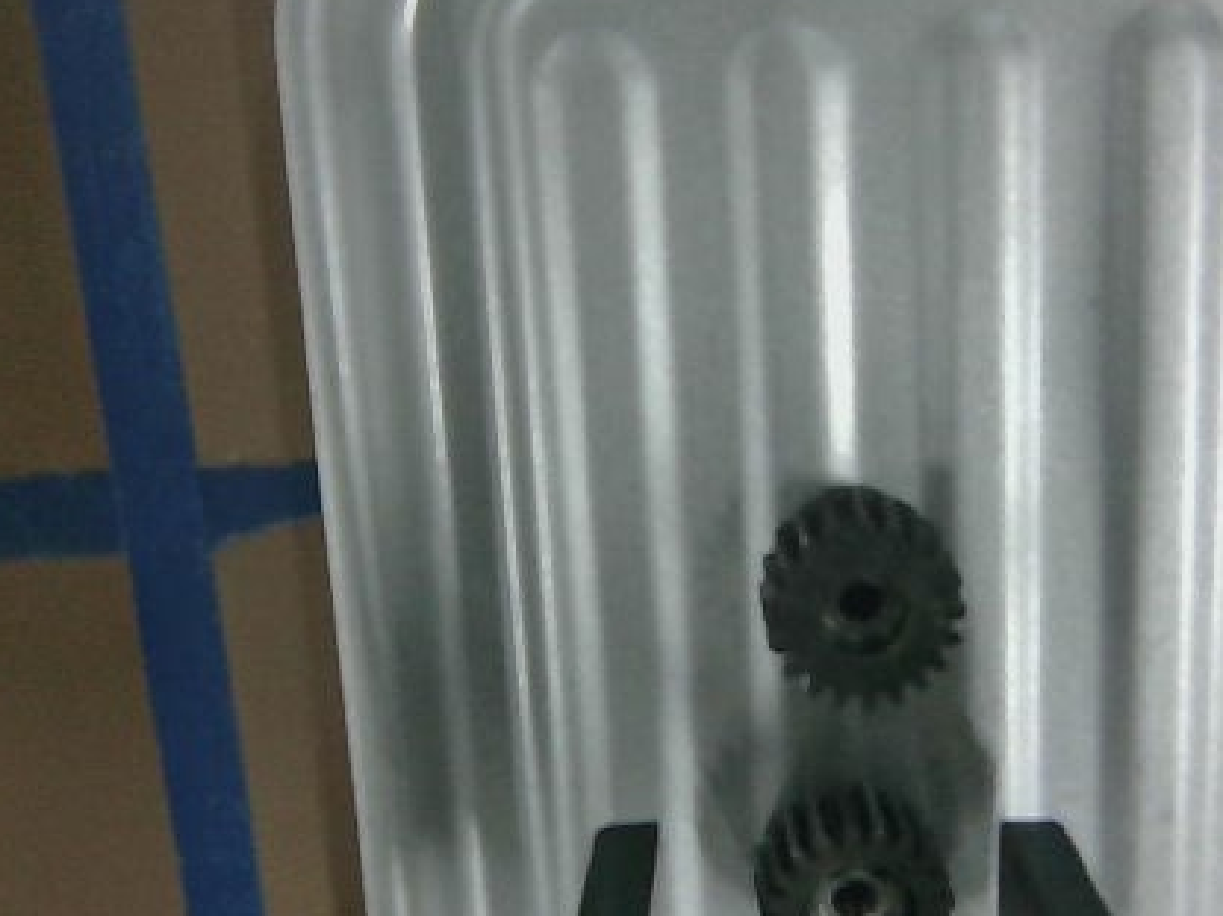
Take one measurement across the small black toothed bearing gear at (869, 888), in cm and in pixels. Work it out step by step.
True span ≈ 2.1 cm
Edges: (761, 915), (944, 870)
Span in the image = sqrt((944 - 761)^2 + (915 - 870)^2) = 188 px
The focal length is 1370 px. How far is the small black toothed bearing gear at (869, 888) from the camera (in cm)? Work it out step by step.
Depth = focal length * true span / span in the image = 1370 * 2.1 / 188 = 15.3 cm
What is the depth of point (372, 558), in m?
0.153
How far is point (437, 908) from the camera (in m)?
0.163
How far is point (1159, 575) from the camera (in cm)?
15.5
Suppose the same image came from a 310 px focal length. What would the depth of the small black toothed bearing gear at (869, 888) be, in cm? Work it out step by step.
Depth = focal length * true span / span in the image = 310 * 2.1 / 188 = 3.5 cm
